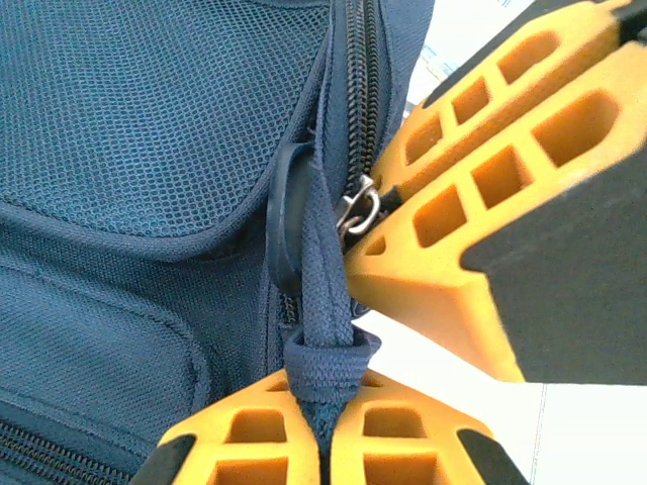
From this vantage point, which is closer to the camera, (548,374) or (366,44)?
(548,374)

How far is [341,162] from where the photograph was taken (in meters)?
0.088

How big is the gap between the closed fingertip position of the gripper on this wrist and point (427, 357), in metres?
0.188

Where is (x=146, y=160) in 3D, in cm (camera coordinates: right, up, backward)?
(-4.8, 2.2, -10.9)

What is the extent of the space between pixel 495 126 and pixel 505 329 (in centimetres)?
3.6

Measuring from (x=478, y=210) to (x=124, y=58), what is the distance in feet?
0.400

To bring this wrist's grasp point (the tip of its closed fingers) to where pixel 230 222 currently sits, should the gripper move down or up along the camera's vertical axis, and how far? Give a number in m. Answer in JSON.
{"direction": "up", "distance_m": 0.039}

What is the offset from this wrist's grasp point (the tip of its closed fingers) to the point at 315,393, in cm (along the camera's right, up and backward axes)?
(-0.1, 0.8, 2.7)

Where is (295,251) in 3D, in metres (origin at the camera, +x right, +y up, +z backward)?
(-0.005, -0.002, -0.077)

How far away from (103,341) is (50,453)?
4.1cm

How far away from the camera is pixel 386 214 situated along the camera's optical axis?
0.085 m

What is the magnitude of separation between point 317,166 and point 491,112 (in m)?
0.033

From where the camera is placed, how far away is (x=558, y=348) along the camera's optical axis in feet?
0.208

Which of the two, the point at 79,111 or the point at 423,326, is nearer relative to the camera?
the point at 423,326

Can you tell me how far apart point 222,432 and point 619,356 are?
0.066 meters

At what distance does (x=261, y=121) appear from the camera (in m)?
0.109

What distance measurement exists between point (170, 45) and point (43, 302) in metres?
0.092

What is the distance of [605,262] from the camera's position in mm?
49

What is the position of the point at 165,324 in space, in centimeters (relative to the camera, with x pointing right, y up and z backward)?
(-4.9, -2.7, -12.5)

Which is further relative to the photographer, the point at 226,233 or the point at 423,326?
the point at 226,233

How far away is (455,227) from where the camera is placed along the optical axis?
0.239 ft

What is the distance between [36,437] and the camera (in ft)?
0.410

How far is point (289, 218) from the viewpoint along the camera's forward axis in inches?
3.06

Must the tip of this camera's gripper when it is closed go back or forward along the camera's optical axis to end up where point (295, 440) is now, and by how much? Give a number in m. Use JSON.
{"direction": "back", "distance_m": 0.032}

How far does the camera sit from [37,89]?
4.73 inches

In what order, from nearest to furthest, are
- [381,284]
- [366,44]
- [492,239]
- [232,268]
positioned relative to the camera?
[492,239]
[381,284]
[366,44]
[232,268]

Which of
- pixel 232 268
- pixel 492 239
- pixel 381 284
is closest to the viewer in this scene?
pixel 492 239
